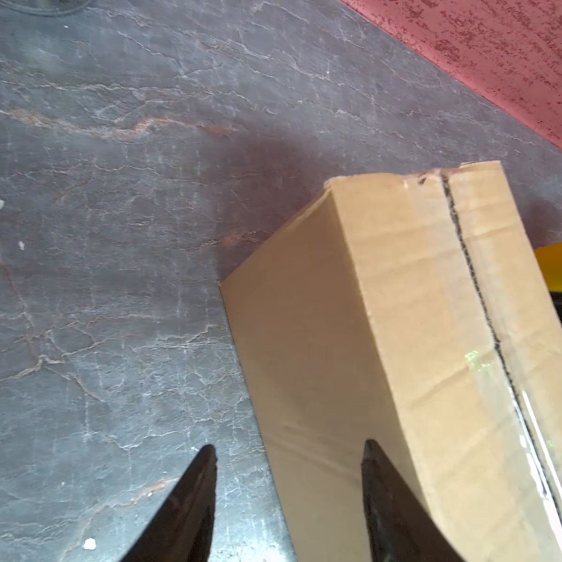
In the picture from the camera on the wrist, what's the up/down difference between the box at (x=401, y=342) and the gripper's direction line? Tell me briefly.
A correction of 1.3 cm up.
how much to nudge the hand left or right for the box at (x=401, y=342)
Tell me briefly.
4.4 cm right to line up with the box at (x=401, y=342).
